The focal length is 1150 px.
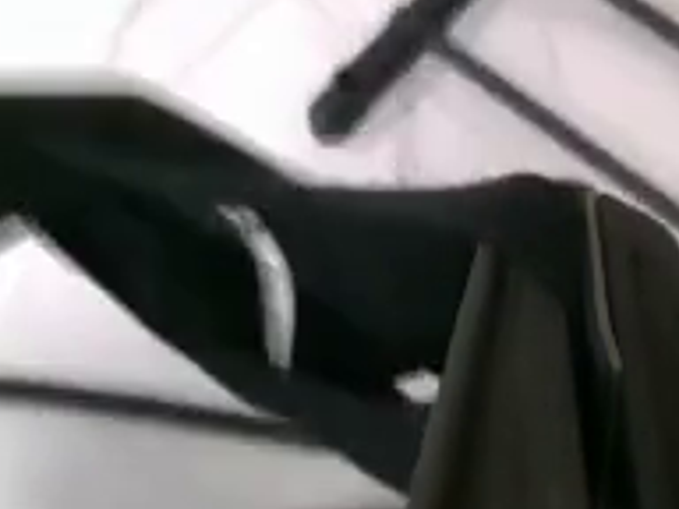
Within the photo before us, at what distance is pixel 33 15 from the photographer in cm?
113.8

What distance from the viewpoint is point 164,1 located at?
3.668 ft

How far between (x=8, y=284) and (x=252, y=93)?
0.903 ft

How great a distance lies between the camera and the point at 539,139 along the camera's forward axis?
100.9 centimetres

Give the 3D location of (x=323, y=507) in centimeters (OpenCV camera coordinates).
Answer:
(-1.0, 20.7, 94.4)

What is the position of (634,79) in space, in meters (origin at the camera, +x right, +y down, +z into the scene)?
(0.267, -0.158, 1.011)

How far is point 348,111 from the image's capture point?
3.360 feet

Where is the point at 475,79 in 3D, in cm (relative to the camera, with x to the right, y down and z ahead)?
(12.6, -15.9, 103.8)

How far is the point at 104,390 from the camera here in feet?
3.309

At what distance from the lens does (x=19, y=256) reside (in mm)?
1063

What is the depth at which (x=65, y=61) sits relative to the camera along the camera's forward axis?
44.02 inches

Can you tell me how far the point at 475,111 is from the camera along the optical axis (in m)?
1.028

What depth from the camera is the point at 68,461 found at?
994mm
